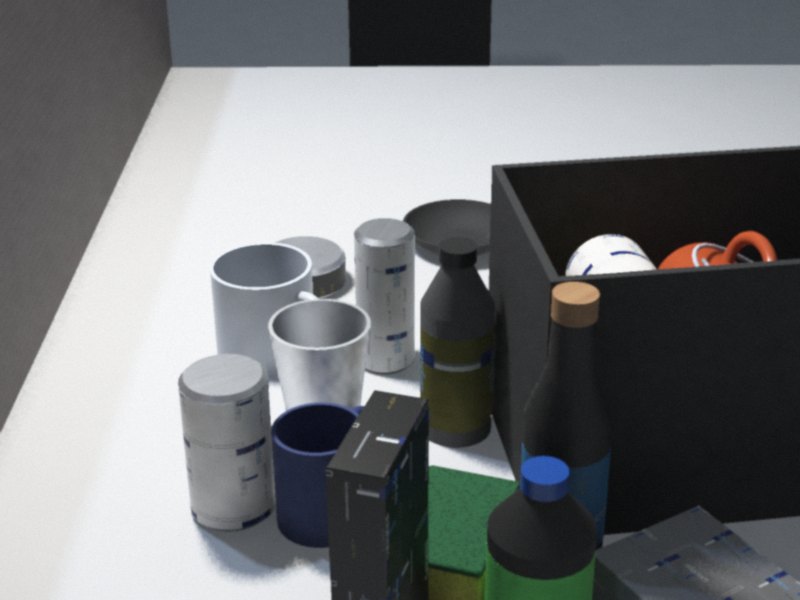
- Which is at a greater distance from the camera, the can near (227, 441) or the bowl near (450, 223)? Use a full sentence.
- Checking the can near (227, 441) against the bowl near (450, 223), the farther from the camera turns out to be the bowl.
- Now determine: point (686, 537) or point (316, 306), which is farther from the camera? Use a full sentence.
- Of the two, point (686, 537) and point (316, 306), the farther is point (316, 306).
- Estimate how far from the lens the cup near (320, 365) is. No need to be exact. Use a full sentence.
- The distance from the camera to the cup near (320, 365) is 1.07 meters.
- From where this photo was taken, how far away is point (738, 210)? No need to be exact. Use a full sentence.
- Measured from the camera, point (738, 210) is 1.13 meters away.
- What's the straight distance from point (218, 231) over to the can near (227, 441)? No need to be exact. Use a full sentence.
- The distance separating point (218, 231) and the can near (227, 441) is roughly 0.53 meters.
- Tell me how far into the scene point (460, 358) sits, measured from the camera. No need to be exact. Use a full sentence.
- From where the picture was taken, point (460, 358) is about 1.08 meters away.
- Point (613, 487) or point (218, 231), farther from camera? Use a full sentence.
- Looking at point (613, 487) and point (218, 231), the one further back is point (218, 231).
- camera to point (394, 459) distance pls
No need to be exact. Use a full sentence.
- Point (394, 459) is at a depth of 0.81 meters.
